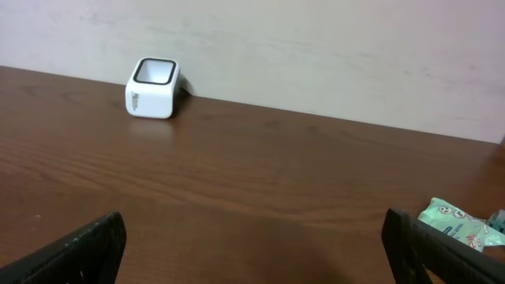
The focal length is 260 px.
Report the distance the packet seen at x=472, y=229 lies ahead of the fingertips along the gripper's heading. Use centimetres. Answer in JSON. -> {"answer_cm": 16.6}
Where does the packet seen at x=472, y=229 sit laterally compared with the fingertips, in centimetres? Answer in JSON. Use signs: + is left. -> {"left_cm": -26.9}
